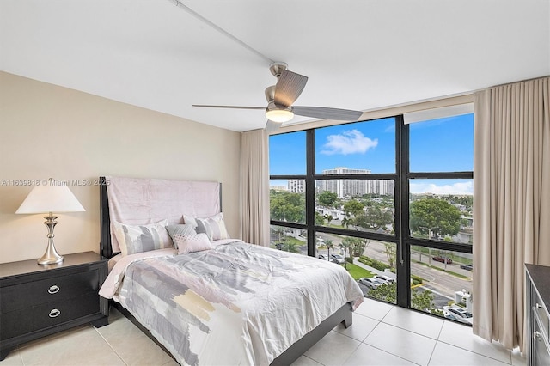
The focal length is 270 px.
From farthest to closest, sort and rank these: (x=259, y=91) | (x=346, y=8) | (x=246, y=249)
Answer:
(x=246, y=249), (x=259, y=91), (x=346, y=8)

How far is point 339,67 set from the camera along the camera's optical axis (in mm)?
2256

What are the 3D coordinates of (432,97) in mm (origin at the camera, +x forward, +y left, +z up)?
(2951, -1749, 949)

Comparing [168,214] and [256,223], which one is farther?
[256,223]

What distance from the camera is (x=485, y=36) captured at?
1.76 m

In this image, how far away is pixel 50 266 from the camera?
2.47 metres

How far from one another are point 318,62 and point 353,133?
1.79m

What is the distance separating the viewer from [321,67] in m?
2.25

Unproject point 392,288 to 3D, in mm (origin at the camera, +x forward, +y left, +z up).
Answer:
(3455, -1524, -1367)

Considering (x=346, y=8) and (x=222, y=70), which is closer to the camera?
(x=346, y=8)

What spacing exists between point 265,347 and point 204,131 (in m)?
3.40

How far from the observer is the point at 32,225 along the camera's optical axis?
2.68 meters

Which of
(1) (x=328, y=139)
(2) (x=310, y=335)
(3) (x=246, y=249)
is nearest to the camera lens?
(2) (x=310, y=335)

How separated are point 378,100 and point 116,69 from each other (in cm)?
272

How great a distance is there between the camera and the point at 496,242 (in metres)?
2.57

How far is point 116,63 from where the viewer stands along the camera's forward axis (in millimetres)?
2238

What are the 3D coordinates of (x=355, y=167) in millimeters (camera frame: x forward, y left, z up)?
(3748, -1132, 224)

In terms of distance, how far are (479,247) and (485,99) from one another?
4.78ft

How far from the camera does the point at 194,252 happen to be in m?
3.16

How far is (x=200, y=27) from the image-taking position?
1.70 m

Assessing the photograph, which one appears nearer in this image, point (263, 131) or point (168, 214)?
point (168, 214)

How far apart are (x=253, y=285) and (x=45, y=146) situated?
2.57 metres

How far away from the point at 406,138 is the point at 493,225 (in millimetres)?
1299
